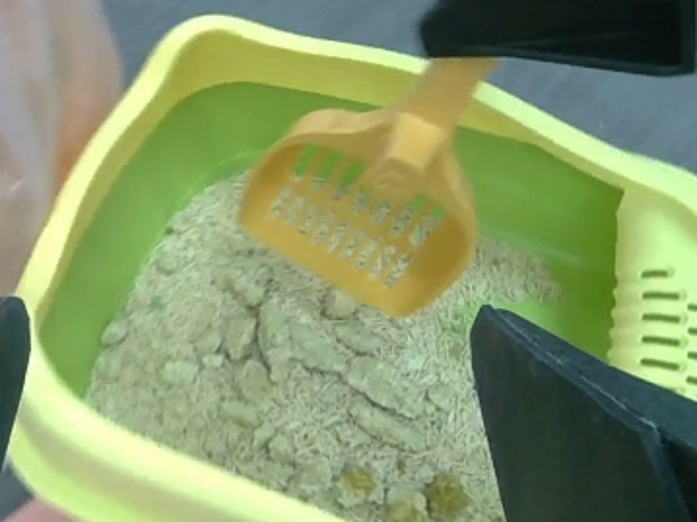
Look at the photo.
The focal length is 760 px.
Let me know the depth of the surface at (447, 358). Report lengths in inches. 18.1 inches
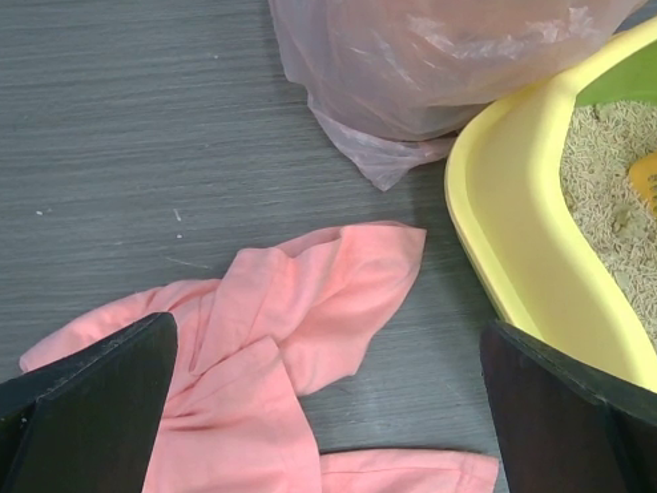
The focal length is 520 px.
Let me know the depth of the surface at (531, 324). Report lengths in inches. 12.6 inches
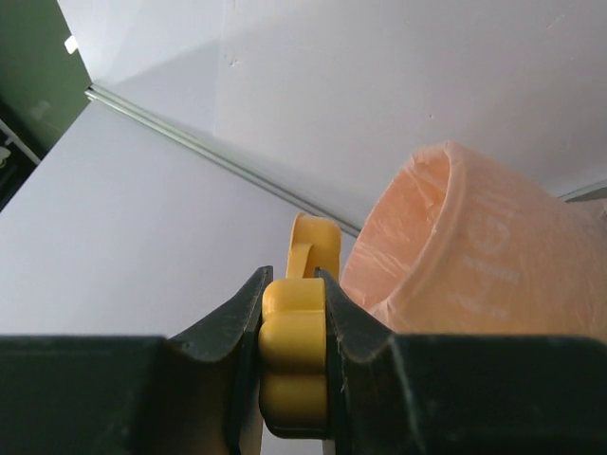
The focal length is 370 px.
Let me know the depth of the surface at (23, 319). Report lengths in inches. 31.4 inches
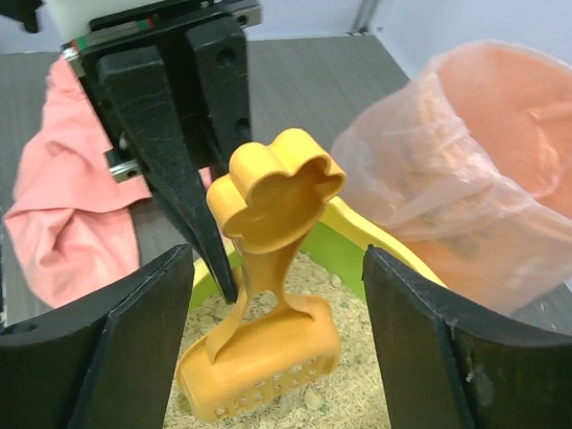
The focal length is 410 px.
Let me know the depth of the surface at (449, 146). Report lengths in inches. 12.8 inches
